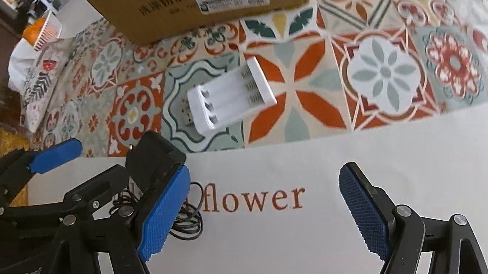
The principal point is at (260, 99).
x, y, z in mm of the adapter relative to the camera (x right, y down, z forward)?
(-93, 45, 173)
With the camera at the origin and axes x right, y down, z forward, what are the coordinates of the charger in mm?
(-30, -10, 199)
